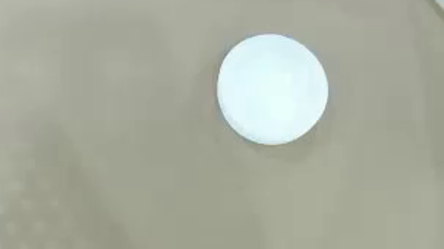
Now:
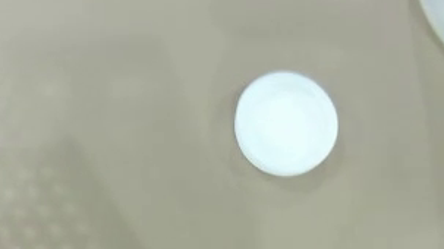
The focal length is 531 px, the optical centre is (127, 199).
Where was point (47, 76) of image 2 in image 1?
[18, 45]
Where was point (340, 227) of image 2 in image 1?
[332, 200]
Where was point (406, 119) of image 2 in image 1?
[401, 85]
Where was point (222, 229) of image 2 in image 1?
[204, 203]
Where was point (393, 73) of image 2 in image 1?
[386, 37]
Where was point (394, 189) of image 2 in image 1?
[390, 160]
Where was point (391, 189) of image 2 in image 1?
[387, 160]
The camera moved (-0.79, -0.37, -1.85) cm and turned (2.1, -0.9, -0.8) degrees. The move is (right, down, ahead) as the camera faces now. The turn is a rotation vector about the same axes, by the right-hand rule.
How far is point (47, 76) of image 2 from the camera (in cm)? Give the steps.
Same point in image 1: (18, 45)
Lens distortion: too large to triangulate
Depth: about 29.5 cm
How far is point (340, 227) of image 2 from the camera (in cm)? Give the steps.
Same point in image 1: (332, 200)
Lens distortion: too large to triangulate
Depth: about 26.3 cm
